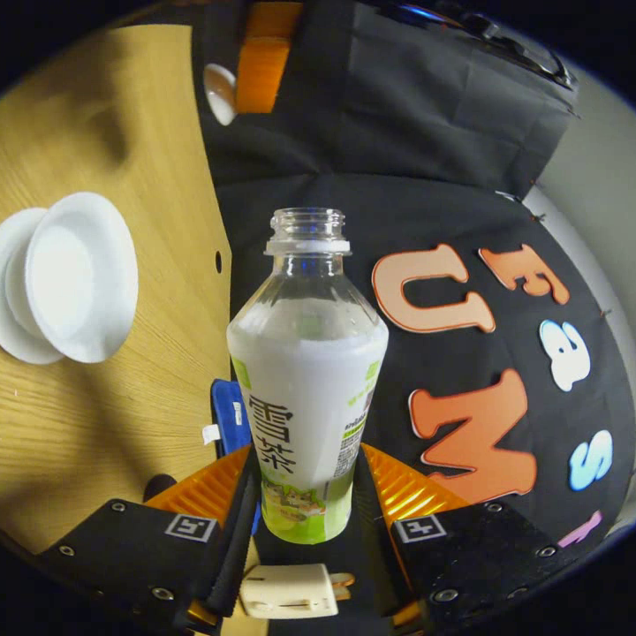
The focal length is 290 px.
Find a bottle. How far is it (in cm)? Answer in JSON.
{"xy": [308, 334], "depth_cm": 8.2}
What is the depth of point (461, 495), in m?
0.42
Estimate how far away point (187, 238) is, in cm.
42.0
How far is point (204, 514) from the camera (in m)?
0.08
